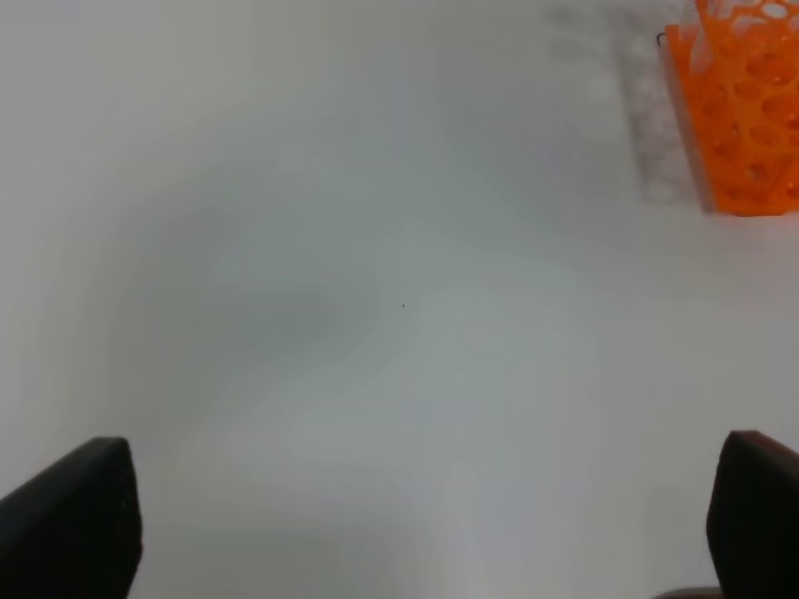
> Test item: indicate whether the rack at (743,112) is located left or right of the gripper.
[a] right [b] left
a
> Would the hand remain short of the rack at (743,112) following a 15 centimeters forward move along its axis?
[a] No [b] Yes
b
